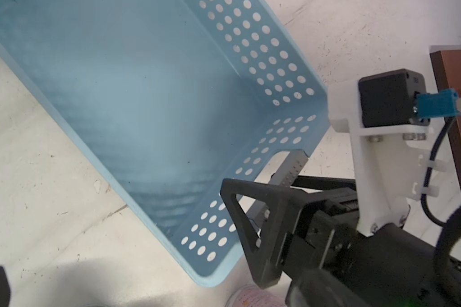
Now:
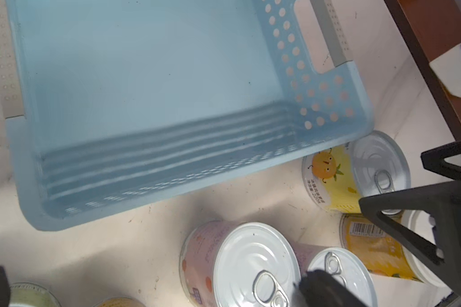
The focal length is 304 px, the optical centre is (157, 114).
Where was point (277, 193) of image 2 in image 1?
hidden
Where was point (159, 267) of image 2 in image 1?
out of view
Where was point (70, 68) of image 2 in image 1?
[164, 129]
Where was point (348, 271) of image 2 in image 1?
out of view
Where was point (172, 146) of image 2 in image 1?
hidden
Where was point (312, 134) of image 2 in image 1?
hidden
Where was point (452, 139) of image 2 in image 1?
out of view
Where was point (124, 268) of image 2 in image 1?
out of view
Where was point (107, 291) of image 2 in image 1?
out of view
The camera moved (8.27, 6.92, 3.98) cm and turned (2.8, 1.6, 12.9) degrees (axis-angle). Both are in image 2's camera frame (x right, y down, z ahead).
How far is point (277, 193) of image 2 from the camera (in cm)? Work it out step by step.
Match in image 1: hidden, so can't triangulate
Depth by eye ~ 32.1 cm
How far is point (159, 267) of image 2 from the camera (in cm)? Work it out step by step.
Match in image 1: out of view, so can't triangulate
Depth by eye ~ 26.4 cm
